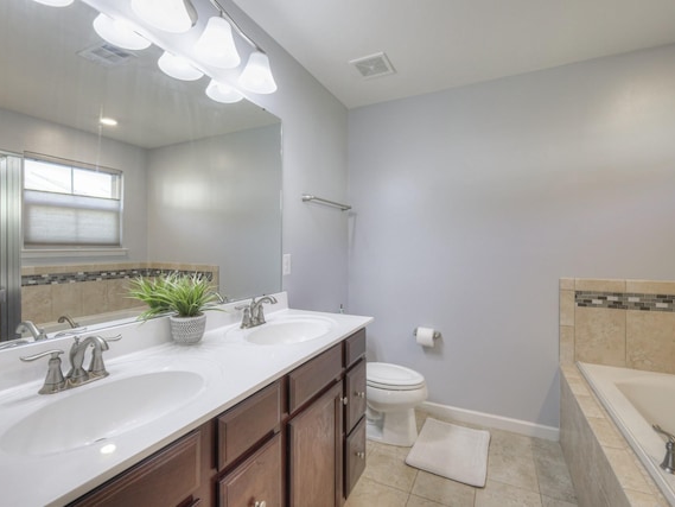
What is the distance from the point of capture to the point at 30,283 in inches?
36.9

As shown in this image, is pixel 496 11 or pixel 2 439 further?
pixel 496 11

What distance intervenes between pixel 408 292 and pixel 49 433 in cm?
216

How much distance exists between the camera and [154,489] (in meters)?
0.65

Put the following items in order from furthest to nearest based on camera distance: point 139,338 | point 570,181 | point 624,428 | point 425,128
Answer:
point 425,128 > point 570,181 > point 624,428 > point 139,338

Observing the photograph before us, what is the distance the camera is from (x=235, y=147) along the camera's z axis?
170 centimetres

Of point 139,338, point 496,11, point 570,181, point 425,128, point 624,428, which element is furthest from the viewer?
point 425,128

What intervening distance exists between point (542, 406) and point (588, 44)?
2204 millimetres

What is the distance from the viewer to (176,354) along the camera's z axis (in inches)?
44.7

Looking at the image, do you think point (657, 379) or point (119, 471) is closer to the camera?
point (119, 471)

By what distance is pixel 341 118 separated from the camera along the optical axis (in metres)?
2.65

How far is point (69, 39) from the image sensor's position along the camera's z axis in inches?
39.8

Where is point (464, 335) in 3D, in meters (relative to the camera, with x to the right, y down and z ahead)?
(0.90, 0.58, 2.38)

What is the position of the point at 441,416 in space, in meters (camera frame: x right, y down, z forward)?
(0.76, 1.18, 2.42)

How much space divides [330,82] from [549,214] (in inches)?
67.4

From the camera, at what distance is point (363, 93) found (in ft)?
8.15

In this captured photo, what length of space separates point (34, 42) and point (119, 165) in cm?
39

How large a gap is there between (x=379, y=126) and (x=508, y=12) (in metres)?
1.13

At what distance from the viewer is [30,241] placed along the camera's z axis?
3.07 feet

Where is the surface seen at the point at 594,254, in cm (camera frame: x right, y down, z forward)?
(158, 1, 206)

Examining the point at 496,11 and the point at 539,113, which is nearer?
the point at 496,11

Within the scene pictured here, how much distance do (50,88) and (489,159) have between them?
2326mm

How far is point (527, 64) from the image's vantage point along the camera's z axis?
2.12 metres
